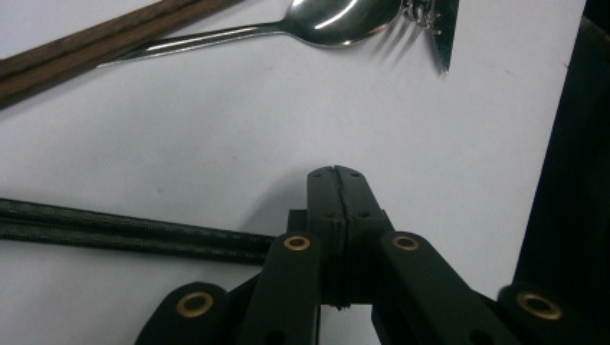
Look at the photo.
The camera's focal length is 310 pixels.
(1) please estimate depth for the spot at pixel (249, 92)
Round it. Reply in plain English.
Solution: 12 cm or so.
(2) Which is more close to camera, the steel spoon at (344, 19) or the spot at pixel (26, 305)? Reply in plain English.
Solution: Looks like the spot at pixel (26, 305).
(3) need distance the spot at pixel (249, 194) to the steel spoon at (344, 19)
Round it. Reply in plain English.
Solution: Roughly 8 cm in a straight line.
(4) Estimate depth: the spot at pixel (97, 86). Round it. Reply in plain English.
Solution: Looks like 11 cm.
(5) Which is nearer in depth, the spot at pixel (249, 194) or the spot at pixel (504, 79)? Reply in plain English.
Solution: I'd say the spot at pixel (249, 194).
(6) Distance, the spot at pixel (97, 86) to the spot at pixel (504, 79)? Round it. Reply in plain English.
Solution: Estimated: 19 cm.
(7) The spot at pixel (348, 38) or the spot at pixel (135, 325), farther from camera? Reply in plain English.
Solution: The spot at pixel (348, 38).
